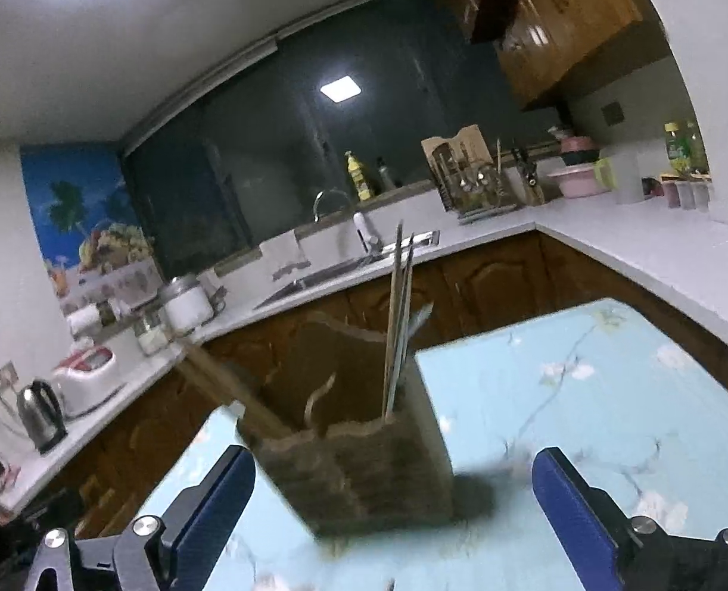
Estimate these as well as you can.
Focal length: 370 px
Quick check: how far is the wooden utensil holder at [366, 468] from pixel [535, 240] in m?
about 1.12 metres
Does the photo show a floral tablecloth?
yes
